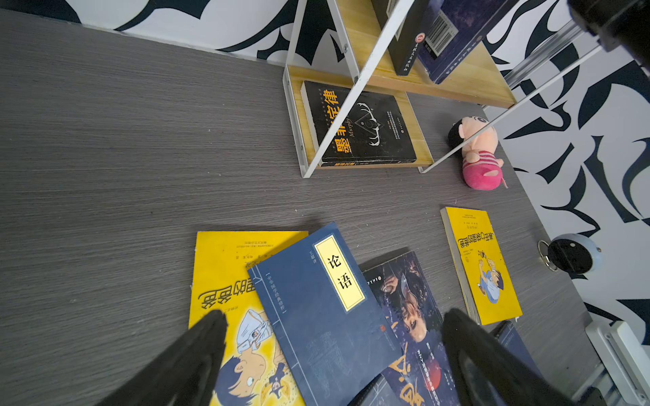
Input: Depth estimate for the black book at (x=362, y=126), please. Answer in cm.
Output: 41.7 centimeters.
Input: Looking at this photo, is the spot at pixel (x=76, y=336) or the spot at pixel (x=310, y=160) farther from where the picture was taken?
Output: The spot at pixel (x=310, y=160).
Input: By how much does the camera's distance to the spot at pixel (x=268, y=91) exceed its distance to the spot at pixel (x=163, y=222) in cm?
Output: 14.5 centimeters.
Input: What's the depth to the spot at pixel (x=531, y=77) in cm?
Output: 71.4 centimeters.
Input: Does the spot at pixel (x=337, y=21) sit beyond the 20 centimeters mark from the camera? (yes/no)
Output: Yes.
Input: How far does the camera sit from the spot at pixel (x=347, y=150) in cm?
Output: 38.2 centimeters.
